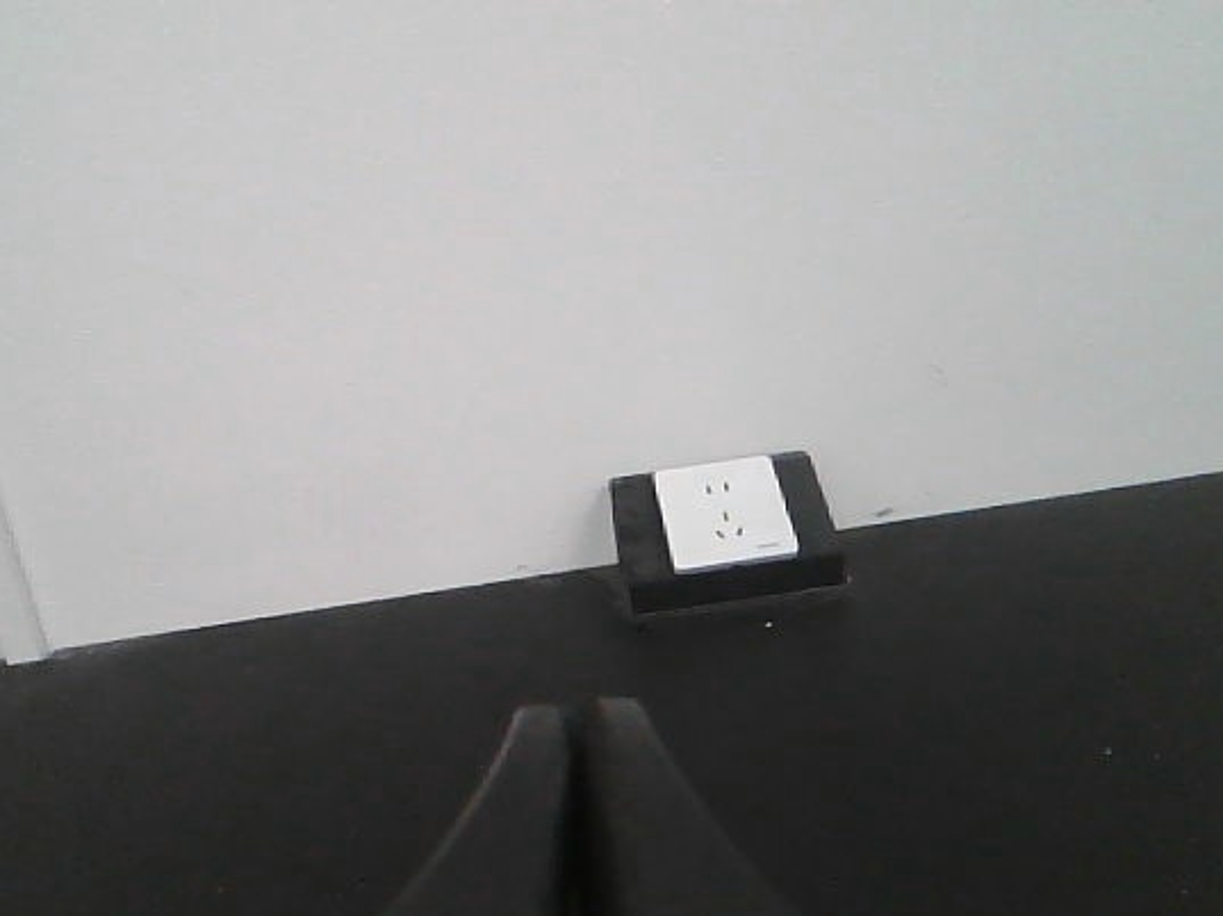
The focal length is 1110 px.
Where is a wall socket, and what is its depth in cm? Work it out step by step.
Location: (725, 511)
Edges: (663, 523), (784, 504)
Size in pixels = √((784 - 663)² + (523 - 504)²) = 122 px
True size ≈ 8.5 cm
Depth = focal length · true size / size in pixels = 1110 · 8.5 / 122 = 77.3 cm
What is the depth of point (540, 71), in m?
0.70
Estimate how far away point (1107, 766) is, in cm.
53.2
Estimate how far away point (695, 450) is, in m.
0.81
